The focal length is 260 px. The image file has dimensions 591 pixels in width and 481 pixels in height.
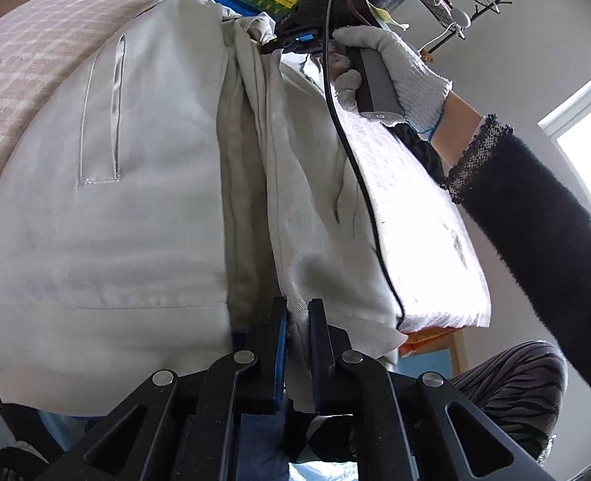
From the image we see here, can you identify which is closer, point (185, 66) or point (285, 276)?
point (285, 276)

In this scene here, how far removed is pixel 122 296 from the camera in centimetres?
8.8

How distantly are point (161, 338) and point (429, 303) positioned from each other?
1.041ft

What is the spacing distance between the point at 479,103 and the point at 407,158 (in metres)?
1.07

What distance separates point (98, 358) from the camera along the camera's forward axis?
0.07 metres

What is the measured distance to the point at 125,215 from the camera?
10.1 cm

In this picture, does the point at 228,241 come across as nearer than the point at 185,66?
Yes

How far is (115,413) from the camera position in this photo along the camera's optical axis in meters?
0.05

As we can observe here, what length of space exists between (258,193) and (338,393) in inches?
5.18

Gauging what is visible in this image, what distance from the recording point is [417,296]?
29.6 centimetres

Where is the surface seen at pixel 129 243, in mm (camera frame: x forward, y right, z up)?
(97, -71, -1)

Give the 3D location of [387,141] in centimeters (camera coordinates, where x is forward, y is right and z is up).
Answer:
(51.1, 19.7, 21.0)

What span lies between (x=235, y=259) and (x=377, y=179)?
310 millimetres

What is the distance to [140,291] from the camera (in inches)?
3.66

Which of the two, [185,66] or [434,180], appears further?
[434,180]

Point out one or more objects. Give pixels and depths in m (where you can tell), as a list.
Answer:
- welt pocket (101, 114): 0.111 m
- dark fuzzy sleeve (541, 234)
- black cable (362, 183)
- grey-white jacket (126, 225): 0.099 m
- pink checked bed cover (6, 98)

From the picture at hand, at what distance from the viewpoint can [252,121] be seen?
20.3cm

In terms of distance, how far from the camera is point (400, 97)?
7.73 inches
